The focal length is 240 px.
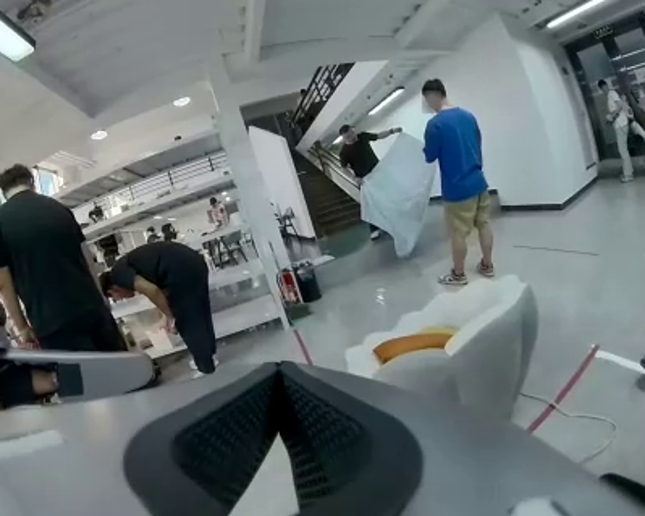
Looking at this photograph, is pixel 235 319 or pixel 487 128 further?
pixel 487 128

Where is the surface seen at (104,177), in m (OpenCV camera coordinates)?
(-1.841, -0.682, 1.522)

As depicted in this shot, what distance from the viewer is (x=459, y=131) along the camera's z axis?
164.6 centimetres

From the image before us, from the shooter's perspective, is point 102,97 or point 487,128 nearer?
point 102,97

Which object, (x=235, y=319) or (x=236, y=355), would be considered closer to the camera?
(x=236, y=355)

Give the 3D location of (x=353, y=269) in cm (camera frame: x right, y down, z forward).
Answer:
(35.6, 13.2, 283.7)

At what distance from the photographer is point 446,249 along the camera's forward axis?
9.095ft

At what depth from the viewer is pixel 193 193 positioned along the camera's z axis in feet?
5.796

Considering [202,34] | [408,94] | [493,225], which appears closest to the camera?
[202,34]

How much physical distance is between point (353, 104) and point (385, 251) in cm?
341.6

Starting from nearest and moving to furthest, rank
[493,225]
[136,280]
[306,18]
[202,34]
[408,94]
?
[136,280]
[202,34]
[306,18]
[493,225]
[408,94]

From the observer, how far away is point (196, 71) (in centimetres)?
195.6

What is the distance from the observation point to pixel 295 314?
7.304 feet

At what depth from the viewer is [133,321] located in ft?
6.189

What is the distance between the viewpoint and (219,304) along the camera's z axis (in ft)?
8.247

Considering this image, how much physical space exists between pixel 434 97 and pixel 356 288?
6.242ft

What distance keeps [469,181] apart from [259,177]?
1899mm

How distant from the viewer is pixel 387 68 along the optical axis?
3193 mm

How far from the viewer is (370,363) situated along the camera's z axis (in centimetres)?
93.4

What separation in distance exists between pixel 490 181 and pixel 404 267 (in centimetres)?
232.1

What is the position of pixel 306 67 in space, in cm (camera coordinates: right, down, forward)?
(-13.0, -223.5, 239.9)

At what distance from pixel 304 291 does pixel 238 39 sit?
2750mm

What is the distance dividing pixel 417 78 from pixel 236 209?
4207 mm
